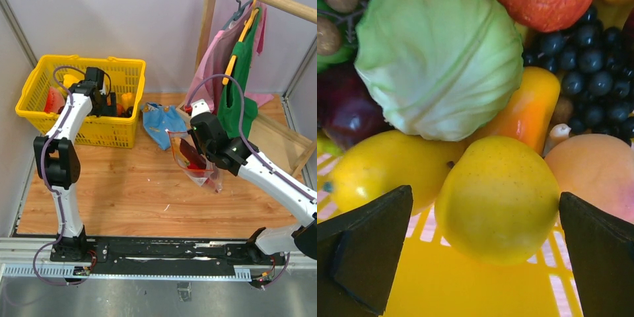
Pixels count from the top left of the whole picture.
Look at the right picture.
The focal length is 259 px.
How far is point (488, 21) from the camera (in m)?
0.133
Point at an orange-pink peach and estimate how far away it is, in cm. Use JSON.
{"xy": [600, 174], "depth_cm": 16.4}
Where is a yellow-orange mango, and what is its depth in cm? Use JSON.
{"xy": [524, 111], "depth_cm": 19.9}
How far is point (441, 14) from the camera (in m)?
0.125
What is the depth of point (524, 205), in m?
0.134
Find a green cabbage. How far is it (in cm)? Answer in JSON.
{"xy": [438, 65], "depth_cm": 12.7}
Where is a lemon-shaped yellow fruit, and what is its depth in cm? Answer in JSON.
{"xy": [381, 173], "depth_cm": 14.8}
